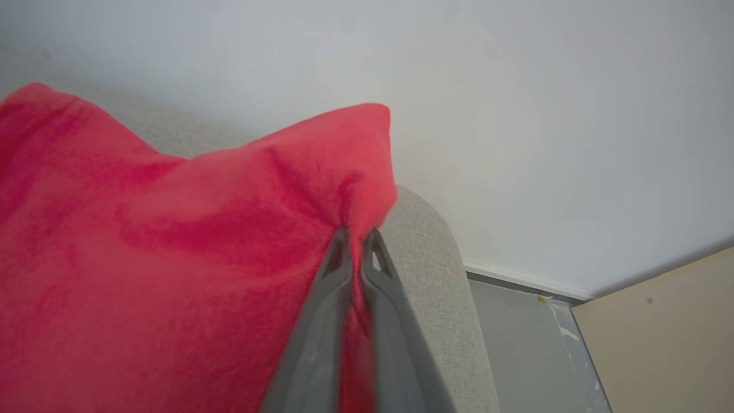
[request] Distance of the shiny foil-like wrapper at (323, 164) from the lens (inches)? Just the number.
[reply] Not found
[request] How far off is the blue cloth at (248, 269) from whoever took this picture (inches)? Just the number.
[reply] Not visible
